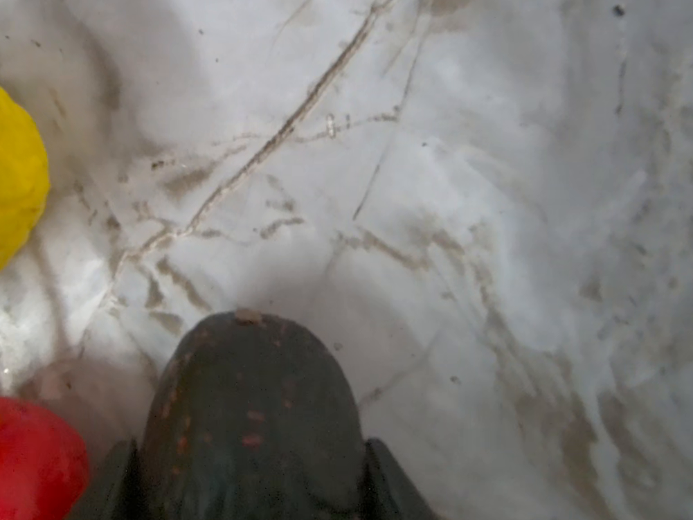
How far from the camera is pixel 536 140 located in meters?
0.125

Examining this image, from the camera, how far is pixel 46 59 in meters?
0.101

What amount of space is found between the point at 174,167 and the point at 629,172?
0.112 meters

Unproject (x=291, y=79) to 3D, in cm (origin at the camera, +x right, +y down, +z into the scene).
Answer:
(-1.4, -4.3, 11.3)

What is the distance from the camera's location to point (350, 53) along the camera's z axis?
0.115 m

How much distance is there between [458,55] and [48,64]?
0.104 meters

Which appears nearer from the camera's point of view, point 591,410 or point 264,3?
point 264,3

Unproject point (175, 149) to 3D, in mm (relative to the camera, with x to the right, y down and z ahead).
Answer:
(-43, -26, 108)

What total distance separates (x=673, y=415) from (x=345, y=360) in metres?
0.078

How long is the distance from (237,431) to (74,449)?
0.140ft

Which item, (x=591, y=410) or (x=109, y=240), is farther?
(x=591, y=410)

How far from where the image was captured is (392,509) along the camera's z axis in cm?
8.2

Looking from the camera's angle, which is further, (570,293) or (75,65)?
(570,293)

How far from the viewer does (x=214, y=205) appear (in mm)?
111

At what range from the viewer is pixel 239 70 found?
11.0 centimetres

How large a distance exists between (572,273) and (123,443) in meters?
0.109

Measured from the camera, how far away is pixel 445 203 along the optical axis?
0.399ft

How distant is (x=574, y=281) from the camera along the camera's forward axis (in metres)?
0.129

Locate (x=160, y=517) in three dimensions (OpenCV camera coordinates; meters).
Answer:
(-0.030, 0.038, 0.075)

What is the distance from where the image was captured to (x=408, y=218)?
120 millimetres

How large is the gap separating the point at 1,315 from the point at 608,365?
0.488ft
